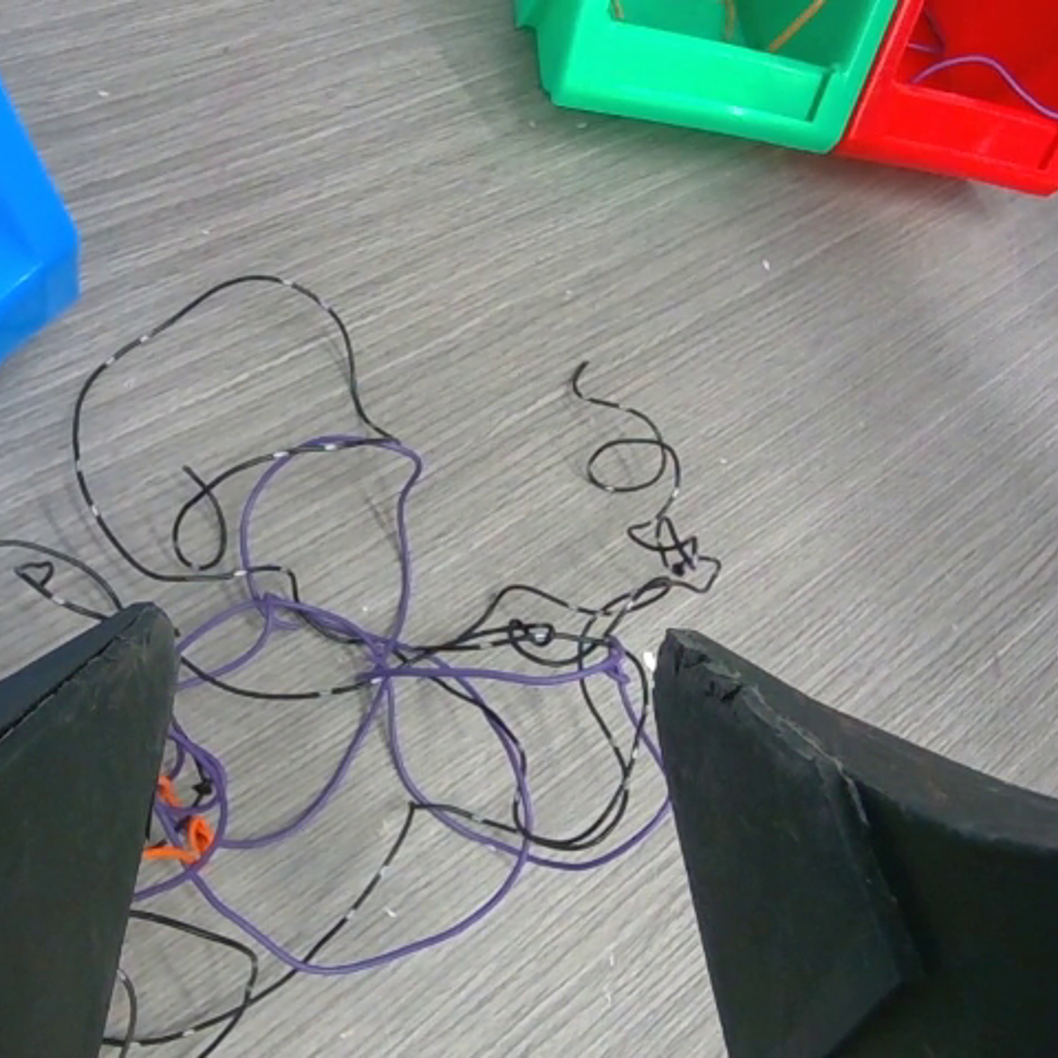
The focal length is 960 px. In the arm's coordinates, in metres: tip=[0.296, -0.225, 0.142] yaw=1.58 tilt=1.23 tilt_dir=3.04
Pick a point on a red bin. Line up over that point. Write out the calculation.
Red bin: pixel (957, 126)
Spot straight below the gripper: (279, 745)
Offset right in the image ≈ 0.248 m
Offset up in the image ≈ 0.245 m
Image right, in the arm's axes = (cos(yaw), sin(yaw)) = (cos(1.58), sin(1.58)) = (-0.009, 1.000)
Image up, in the arm's axes = (-sin(yaw), cos(yaw)) = (-1.000, -0.009)
Move = offset right × image right + offset up × image up = 0.248 × (-0.009, 1.000) + 0.245 × (-1.000, -0.009) = (-0.247, 0.246) m
New position = tip + move = (0.296, -0.225) + (-0.247, 0.246) = (0.049, 0.021) m
Distance to move = √((-0.247)² + 0.246²) = 0.349 m
Lined up already (within 0.02 m)? 0.349 ≥ 0.02, so no
